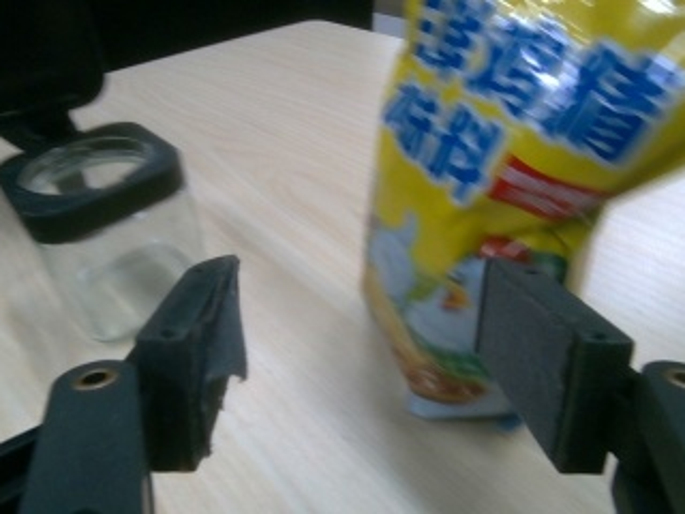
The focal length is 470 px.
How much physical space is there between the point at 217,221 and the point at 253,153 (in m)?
0.096

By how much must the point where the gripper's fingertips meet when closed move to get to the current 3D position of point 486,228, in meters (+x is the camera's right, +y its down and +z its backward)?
(0.037, -0.014, -0.016)

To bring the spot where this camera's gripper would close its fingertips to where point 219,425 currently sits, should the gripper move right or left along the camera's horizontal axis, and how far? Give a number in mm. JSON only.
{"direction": "left", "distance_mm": 55}

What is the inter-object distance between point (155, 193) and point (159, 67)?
43.8cm

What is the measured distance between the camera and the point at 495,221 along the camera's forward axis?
0.416ft

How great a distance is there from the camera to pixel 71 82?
225 mm

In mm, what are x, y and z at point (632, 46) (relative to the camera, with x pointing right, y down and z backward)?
(60, -44, -99)

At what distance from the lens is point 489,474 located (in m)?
0.179

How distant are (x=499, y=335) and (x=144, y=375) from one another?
0.066 m

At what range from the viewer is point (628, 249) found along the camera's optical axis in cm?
27.8

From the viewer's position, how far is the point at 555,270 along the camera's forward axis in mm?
127

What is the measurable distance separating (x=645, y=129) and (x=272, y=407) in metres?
0.166

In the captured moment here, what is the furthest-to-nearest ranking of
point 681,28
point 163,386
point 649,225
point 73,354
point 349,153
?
point 349,153, point 649,225, point 73,354, point 681,28, point 163,386

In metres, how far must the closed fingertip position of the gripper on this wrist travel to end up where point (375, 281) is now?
0.069

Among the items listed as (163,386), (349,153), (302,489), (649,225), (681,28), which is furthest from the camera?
(349,153)

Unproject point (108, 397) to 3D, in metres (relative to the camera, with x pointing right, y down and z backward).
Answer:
(-0.032, 0.019, -0.061)

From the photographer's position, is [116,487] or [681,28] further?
[681,28]

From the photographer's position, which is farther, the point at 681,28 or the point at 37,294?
the point at 37,294

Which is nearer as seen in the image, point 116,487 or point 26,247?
point 116,487

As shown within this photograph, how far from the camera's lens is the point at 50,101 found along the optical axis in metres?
0.225

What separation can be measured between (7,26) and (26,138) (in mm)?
53

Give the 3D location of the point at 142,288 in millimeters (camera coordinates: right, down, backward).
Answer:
(-100, 16, -226)

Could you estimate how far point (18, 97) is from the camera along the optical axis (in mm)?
215

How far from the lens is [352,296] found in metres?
0.252

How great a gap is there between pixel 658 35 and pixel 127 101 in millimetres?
498

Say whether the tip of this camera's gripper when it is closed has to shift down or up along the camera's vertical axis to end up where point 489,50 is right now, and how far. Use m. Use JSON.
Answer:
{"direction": "up", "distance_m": 0.058}

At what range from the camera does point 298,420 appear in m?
0.197
